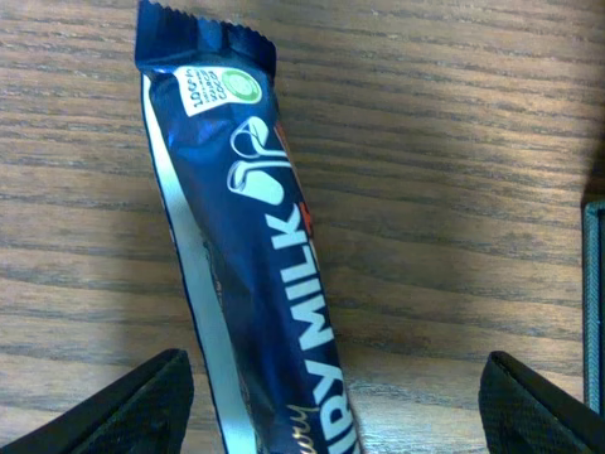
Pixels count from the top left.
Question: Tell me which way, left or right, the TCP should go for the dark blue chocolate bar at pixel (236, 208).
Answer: Left, judging by the image.

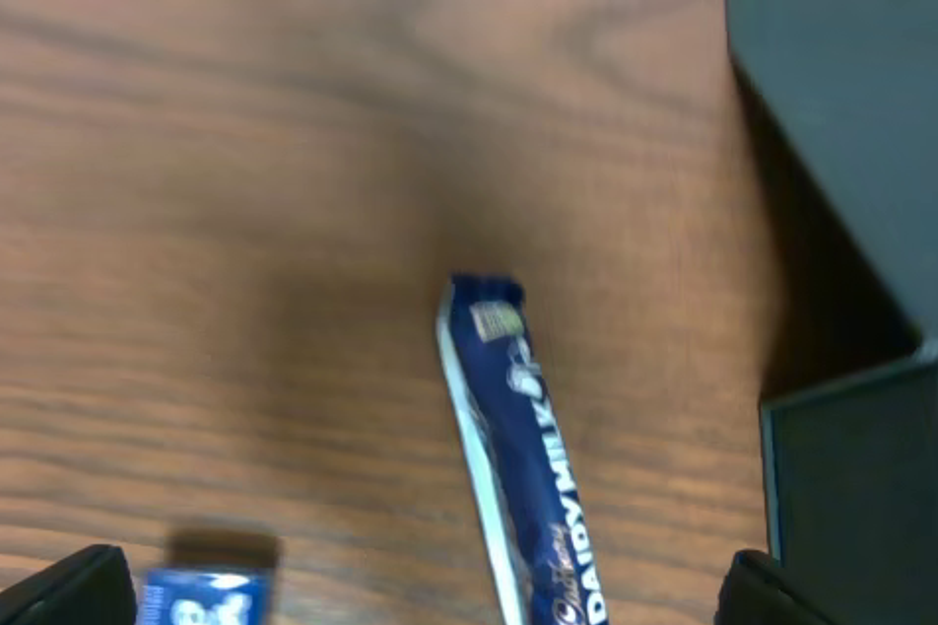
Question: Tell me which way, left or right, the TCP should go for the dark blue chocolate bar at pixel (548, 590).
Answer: Right, judging by the image.

